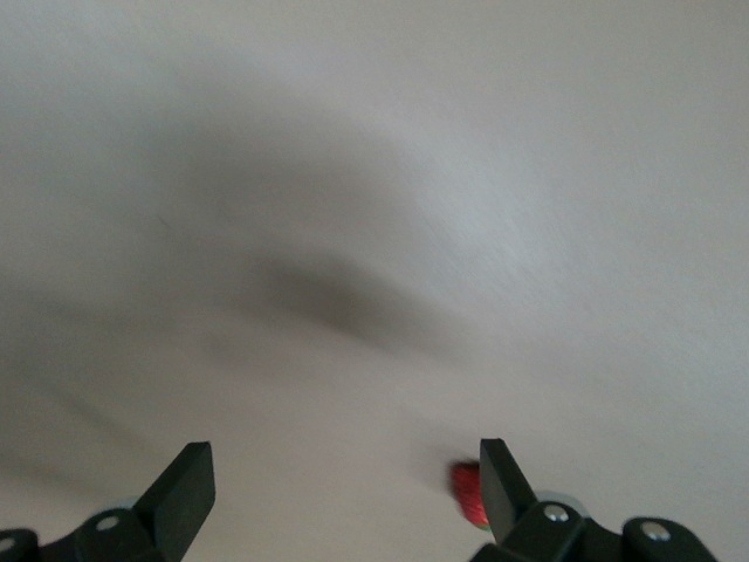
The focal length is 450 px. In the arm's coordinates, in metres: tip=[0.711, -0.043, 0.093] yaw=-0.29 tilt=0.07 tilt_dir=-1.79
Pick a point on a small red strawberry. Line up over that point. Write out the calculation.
Small red strawberry: pixel (464, 473)
Spot straight below the gripper: (355, 357)
Offset right in the picture ≈ 0.062 m
Offset up in the picture ≈ -0.071 m
Picture right, in the arm's axes = (cos(yaw), sin(yaw)) = (cos(-0.29), sin(-0.29)) = (0.958, -0.286)
Picture up, in the arm's axes = (-sin(yaw), cos(yaw)) = (0.286, 0.958)
Move = offset right × picture right + offset up × picture up = 0.062 × (0.958, -0.286) + (-0.071) × (0.286, 0.958) = (0.039, -0.086) m
Target = tip + move = (0.711, -0.043) + (0.039, -0.086) = (0.750, -0.129) m
Length of the move = √(0.039² + (-0.086)²) = 0.094 m
Lined up already (within 0.02 m)? 0.094 ≥ 0.02, so no
